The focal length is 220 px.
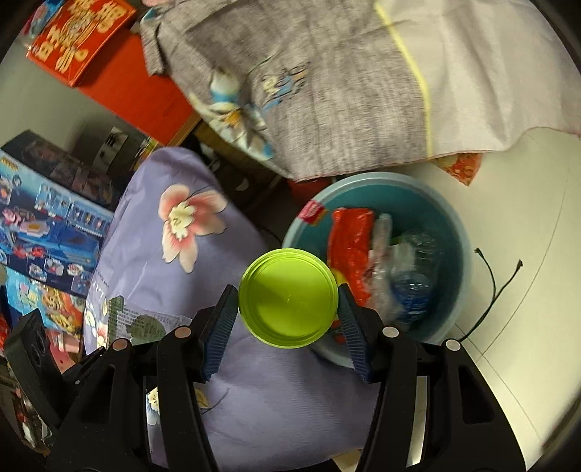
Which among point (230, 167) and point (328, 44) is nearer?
point (328, 44)

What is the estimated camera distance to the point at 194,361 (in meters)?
0.065

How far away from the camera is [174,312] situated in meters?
0.285

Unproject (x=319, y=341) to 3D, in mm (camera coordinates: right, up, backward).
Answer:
(36, -124, -234)

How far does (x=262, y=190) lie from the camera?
76.6cm

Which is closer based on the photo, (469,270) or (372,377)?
(372,377)

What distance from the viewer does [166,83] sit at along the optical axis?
1.392 ft

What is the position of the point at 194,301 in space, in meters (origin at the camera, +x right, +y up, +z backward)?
(-0.122, -0.089, -0.266)

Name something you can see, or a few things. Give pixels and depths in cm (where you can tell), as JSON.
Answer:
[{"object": "round lime green lid", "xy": [288, 297], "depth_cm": 12.1}, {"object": "black cord", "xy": [494, 297]}, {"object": "grey floral cloth", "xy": [326, 90], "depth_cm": 28.3}, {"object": "teal basin", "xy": [399, 196], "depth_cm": 26.3}, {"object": "white floor", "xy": [526, 326]}, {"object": "red wrapper", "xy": [350, 247], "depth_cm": 31.4}]

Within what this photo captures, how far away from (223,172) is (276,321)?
24.28 inches

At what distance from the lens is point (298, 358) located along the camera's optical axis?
190 millimetres

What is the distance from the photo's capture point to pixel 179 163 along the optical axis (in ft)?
1.433

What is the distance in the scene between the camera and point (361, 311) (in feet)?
0.299

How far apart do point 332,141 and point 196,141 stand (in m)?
0.413

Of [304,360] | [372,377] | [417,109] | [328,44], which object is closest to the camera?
[372,377]

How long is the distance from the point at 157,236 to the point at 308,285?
1.161ft

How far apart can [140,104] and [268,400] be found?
67.6cm

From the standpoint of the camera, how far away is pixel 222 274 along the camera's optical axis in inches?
9.87
